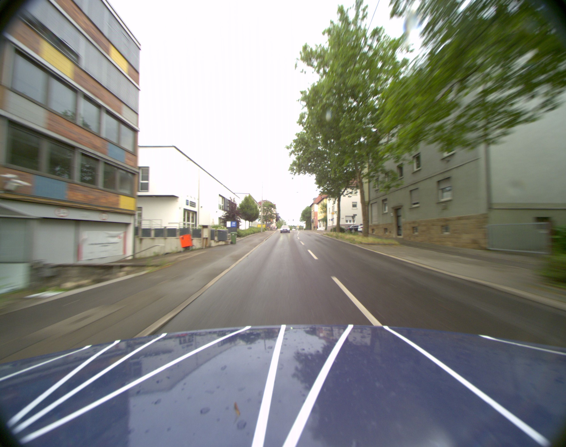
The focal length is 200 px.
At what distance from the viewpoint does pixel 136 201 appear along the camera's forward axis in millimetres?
15415

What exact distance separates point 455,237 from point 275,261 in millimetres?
12773

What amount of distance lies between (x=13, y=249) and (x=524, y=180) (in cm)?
2667

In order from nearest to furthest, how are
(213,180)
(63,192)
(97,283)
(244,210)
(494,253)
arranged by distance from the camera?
(97,283) → (63,192) → (494,253) → (213,180) → (244,210)

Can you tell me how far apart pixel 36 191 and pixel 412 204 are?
25.0 meters

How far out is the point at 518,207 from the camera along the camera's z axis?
1150cm

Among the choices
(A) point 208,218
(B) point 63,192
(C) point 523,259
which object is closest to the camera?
(C) point 523,259

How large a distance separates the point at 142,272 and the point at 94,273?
1.83 m

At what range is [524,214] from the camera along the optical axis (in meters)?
11.4

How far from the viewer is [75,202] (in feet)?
36.0

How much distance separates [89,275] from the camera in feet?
24.8

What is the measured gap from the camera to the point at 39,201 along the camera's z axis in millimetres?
9385

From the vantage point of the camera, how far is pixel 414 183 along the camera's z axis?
1771cm

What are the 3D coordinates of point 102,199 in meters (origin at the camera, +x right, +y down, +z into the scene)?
(-11.52, -1.65, 12.63)

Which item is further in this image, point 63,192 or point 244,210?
point 244,210

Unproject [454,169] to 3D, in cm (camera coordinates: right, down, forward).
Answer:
(1153, -377, 1343)

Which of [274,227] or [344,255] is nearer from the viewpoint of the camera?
[344,255]

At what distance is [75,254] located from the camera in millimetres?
11535

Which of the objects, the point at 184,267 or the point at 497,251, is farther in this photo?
the point at 497,251

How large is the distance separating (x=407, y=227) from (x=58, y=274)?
23156 millimetres

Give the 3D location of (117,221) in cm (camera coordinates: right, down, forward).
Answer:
(-1165, -31, 1392)

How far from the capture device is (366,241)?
1355 centimetres

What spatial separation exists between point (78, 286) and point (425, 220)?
21.5 metres
